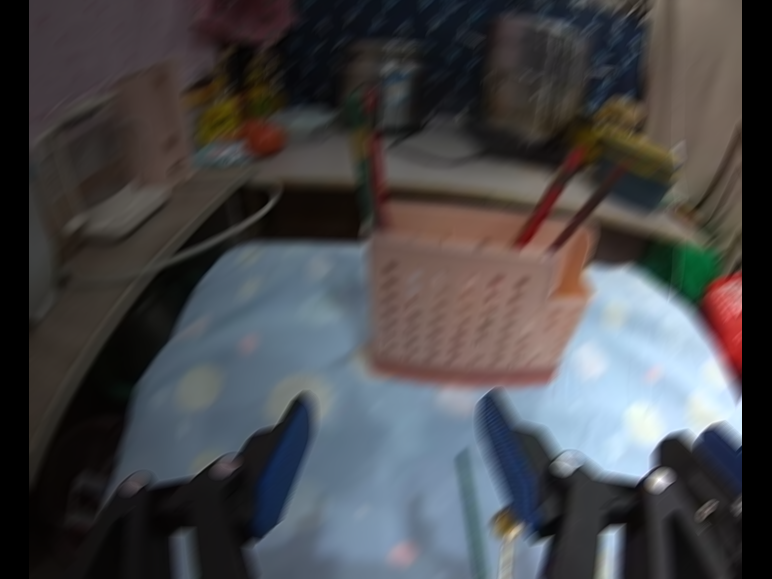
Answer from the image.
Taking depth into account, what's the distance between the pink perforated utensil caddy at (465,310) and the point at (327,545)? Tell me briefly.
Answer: Estimated: 206 millimeters.
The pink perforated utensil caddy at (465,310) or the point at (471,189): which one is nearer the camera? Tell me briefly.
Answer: The pink perforated utensil caddy at (465,310).
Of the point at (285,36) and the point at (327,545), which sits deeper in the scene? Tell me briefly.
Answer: The point at (285,36), by depth.
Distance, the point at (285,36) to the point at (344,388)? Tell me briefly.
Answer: About 1154 millimeters.
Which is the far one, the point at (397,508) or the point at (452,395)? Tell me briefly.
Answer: The point at (452,395) lies farther out.
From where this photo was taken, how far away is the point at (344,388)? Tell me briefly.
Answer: About 297 millimeters.
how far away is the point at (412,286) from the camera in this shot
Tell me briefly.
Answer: About 249 millimeters.
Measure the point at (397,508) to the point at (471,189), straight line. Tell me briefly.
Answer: ~525 millimeters
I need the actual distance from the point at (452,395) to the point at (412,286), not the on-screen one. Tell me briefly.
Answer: Close to 114 millimeters.
